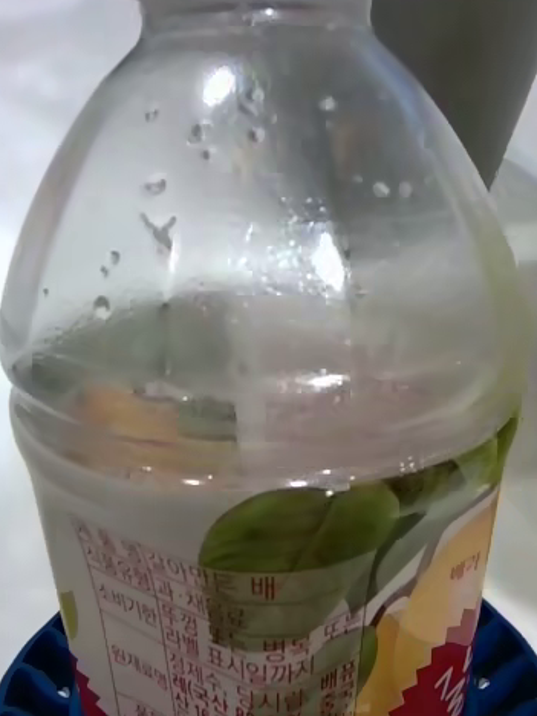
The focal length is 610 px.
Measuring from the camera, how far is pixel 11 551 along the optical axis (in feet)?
0.999

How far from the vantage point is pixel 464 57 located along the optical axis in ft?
0.924

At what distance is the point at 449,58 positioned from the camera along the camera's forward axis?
0.281m

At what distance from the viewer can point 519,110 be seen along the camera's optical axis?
13.41 inches

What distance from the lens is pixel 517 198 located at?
42.1 cm

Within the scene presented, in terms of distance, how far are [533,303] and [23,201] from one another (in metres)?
0.370

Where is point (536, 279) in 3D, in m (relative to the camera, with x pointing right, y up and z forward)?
(0.168, 0.049, 0.380)

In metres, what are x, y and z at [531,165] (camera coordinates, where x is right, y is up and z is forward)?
(0.188, 0.137, 0.437)

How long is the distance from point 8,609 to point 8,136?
391mm

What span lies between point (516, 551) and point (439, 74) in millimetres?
231

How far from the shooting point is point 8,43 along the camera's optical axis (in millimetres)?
594

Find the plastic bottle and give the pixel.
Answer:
[270, 409]

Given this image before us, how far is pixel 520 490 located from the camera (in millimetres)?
305

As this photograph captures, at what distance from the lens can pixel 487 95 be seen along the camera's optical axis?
30.8 cm

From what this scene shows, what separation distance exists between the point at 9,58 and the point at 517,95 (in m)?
0.476
